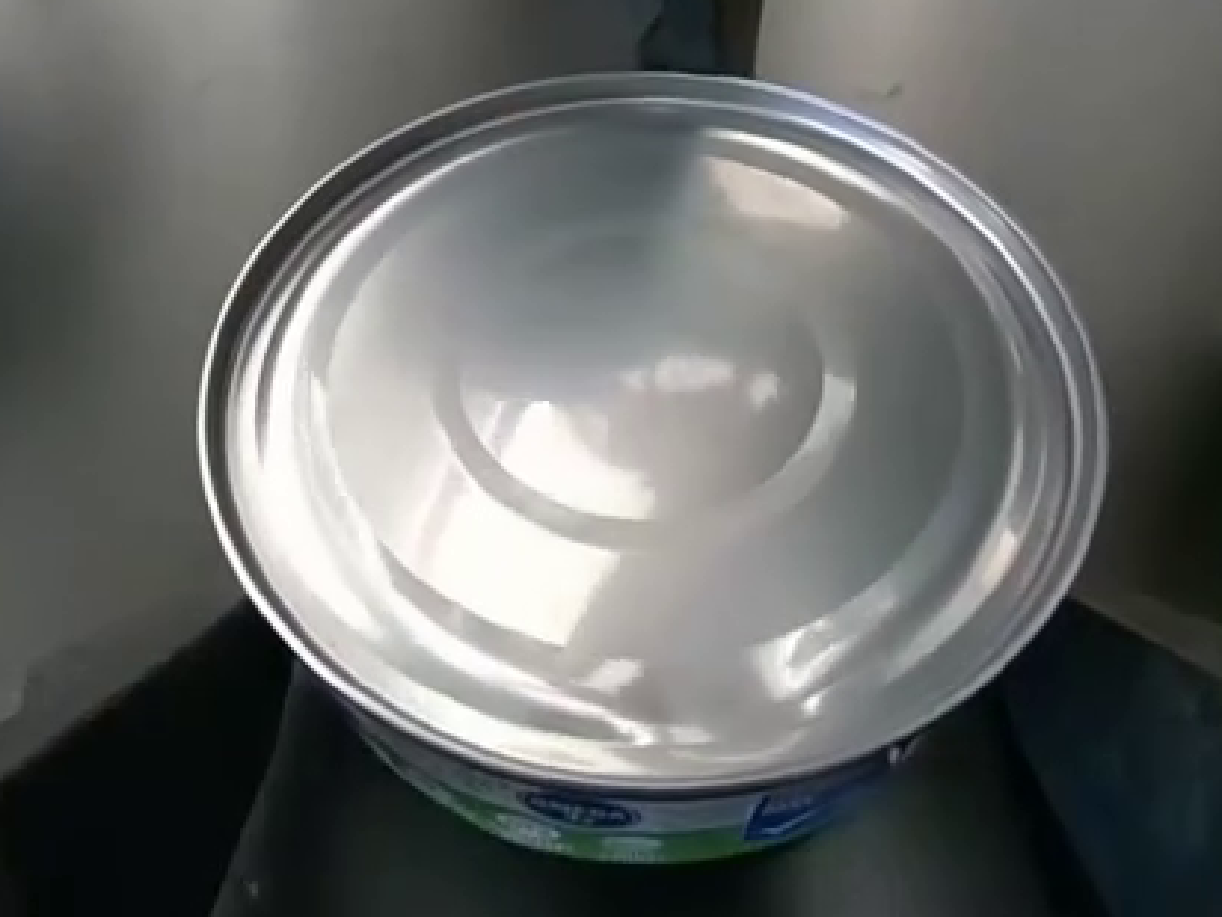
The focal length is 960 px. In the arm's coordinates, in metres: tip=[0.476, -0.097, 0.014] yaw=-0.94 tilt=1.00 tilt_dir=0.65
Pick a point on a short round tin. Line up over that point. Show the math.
Short round tin: at (656, 458)
Going straight down, the gripper lands at: (645, 589)
Error right in the image ≈ 0.001 m
Error up in the image ≈ 0.006 m
Image right, in the arm's axes = (cos(yaw), sin(yaw)) = (cos(-0.94), sin(-0.94)) = (0.590, -0.808)
Image up, in the arm's axes = (-sin(yaw), cos(yaw)) = (0.808, 0.590)
Move = error right · image right + error up · image up = 0.001 · (0.590, -0.808) + 0.006 · (0.808, 0.590) = (0.005, 0.003) m
New position = tip + move = (0.476, -0.097) + (0.005, 0.003) = (0.481, -0.094) m
Distance to move = √(0.005² + 0.003²) = 0.006 m
Lined up to begin with (within 0.02 m)? 0.006 < 0.02, so yes
